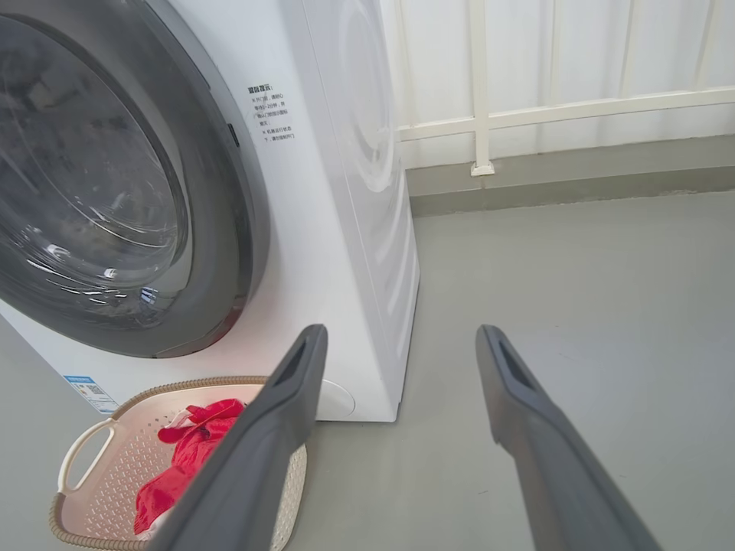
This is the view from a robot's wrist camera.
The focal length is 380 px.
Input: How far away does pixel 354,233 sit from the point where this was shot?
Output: The z-distance from the camera to pixel 354,233 is 39.3 centimetres.
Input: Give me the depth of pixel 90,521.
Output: The range from the camera to pixel 90,521 is 45.1 centimetres.
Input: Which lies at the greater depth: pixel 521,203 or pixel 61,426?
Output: Comparing pixel 521,203 with pixel 61,426, the object at greater depth is pixel 521,203.
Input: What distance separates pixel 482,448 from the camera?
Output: Along the camera's viewing axis, pixel 482,448 is 47.9 centimetres out.
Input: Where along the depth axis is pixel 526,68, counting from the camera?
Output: The distance between the lens and pixel 526,68 is 89.3 centimetres.
